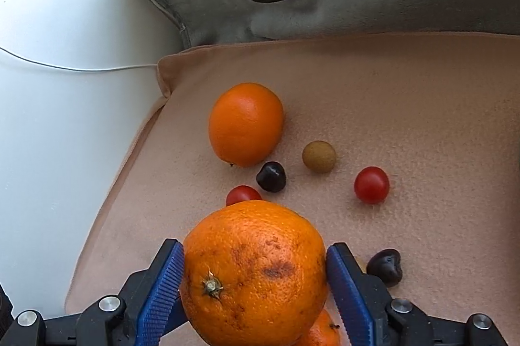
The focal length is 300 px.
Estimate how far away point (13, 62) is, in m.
0.25
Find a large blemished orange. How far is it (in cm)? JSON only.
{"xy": [255, 277], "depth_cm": 10.9}
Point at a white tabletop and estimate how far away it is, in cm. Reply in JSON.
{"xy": [11, 86], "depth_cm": 26.0}
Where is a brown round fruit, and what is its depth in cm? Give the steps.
Pixel: (318, 156)
Edge pixels: (302, 157), (337, 157)
Span in the image = 337 - 302 = 35 px
True span ≈ 2.7 cm
Depth = focal length · true span / span in the image = 300 · 2.7 / 35 = 23.1 cm
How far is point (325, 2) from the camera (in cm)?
23.9
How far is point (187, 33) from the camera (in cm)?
38.8
